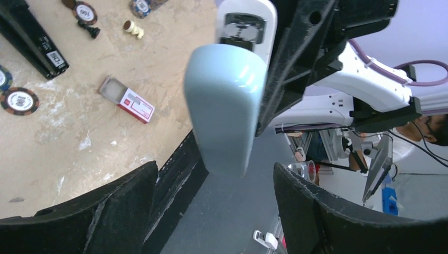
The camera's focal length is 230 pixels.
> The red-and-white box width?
About 1.6 inches
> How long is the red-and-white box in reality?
About 4.1 inches
